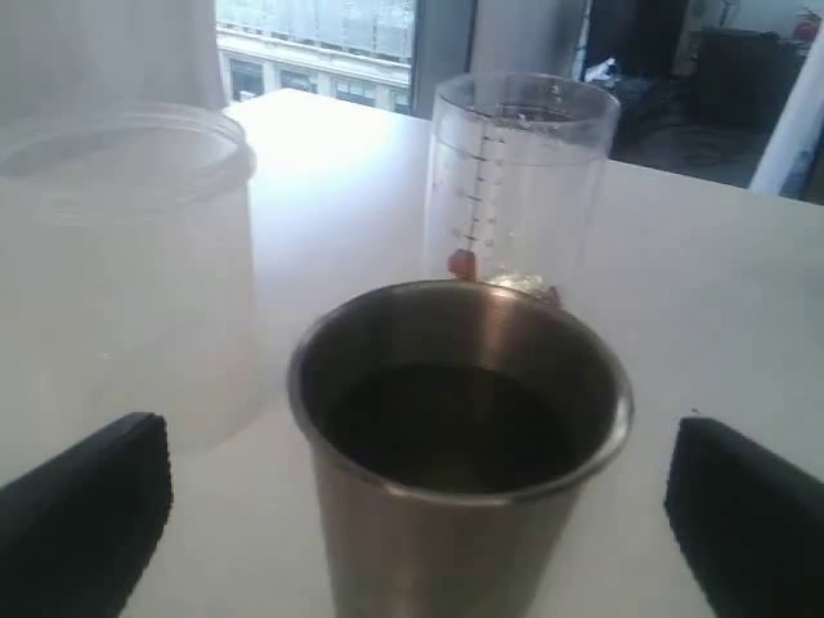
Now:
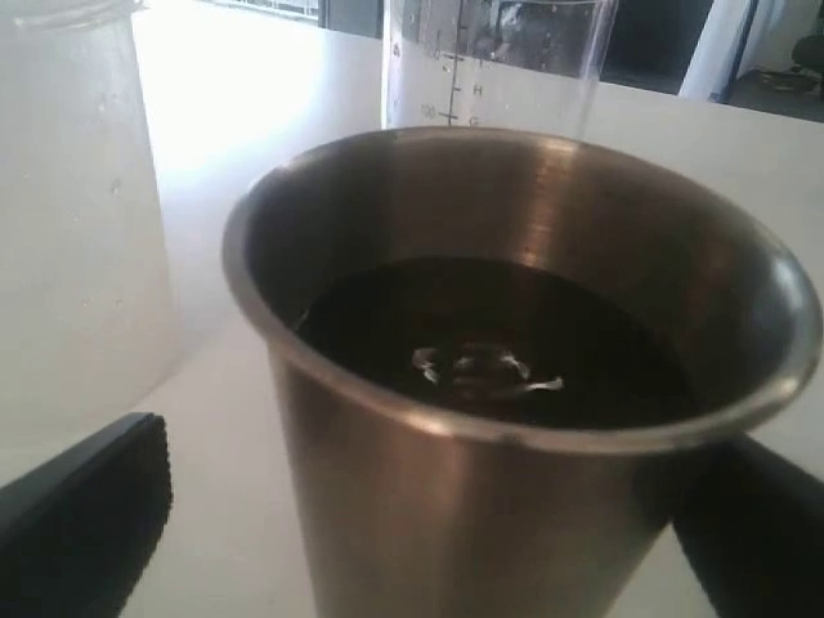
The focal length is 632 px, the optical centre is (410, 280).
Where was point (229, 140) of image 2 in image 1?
[314, 221]
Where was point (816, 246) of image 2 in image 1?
[818, 345]
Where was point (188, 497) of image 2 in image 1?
[258, 516]
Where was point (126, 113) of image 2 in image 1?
[237, 243]
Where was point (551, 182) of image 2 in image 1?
[503, 325]
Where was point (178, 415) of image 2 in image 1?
[255, 453]
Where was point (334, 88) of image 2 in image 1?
[406, 171]
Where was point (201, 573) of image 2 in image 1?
[263, 572]
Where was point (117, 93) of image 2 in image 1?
[232, 231]
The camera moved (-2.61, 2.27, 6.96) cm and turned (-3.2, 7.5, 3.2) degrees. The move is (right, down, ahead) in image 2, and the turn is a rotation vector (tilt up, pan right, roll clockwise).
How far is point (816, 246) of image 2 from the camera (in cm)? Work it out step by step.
Same point in image 1: (818, 345)
Lens distortion: small
With the camera's turn undone = (818, 345) rotated by (3.2, -7.5, -3.2) degrees = (710, 287)
Parallax in x = 710 − 816 = -106 px
Pixels from centre = 710 − 410 = 300 px
Depth = (focal length × move right − pixels from centre × move ahead) ÷ parallax = (632 × (-2.61) − 300 × 6.96) ÷ (-106) = (-1649.52 − 2088) ÷ (-106) = -3737.52 ÷ (-106) = 35.3 cm
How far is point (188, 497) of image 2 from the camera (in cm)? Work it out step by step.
Same point in image 1: (258, 516)
Lens distortion: small
With the camera's turn undone = (258, 516) rotated by (3.2, -7.5, -3.2) degrees = (184, 496)
Parallax in x = 184 − 188 = -4 px, too small to triangulate
Depth ≈ 20.0 cm
